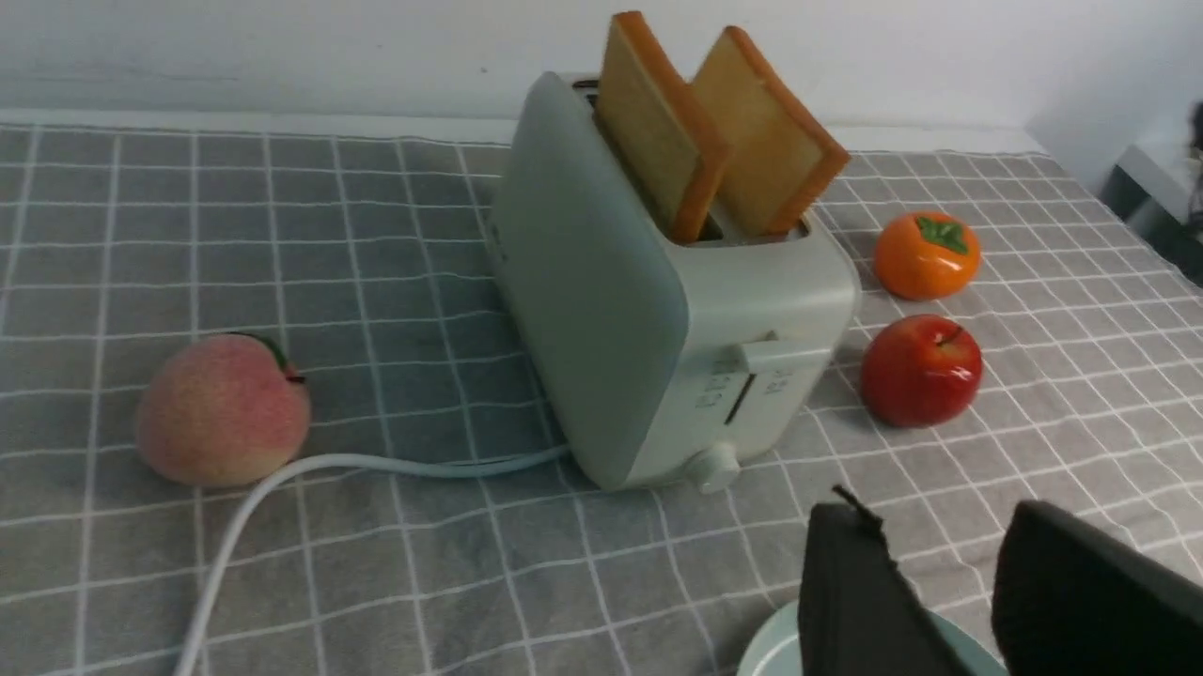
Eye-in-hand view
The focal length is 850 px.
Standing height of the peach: 72 mm
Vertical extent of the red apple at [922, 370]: 70 mm
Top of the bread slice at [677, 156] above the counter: 216 mm
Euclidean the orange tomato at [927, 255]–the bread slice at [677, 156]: 356 mm
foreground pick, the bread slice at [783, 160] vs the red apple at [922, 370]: the bread slice
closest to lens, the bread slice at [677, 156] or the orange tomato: the bread slice
